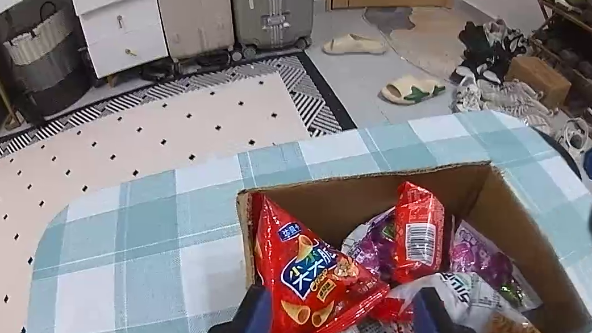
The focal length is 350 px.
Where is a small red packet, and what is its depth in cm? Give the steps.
Pixel: (417, 212)
Edges: (395, 231), (444, 233)
Apparent span = √((444 - 395)² + (233 - 231)²) = 49 px
Real span ≈ 3.8 cm
Distance = focal length · real span / apparent span = 350 · 3.8 / 49 = 27.1 cm
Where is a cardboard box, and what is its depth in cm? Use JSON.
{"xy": [530, 70], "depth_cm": 127.6}
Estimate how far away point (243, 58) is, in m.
1.489
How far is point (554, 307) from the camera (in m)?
0.221
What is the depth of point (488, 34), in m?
1.609
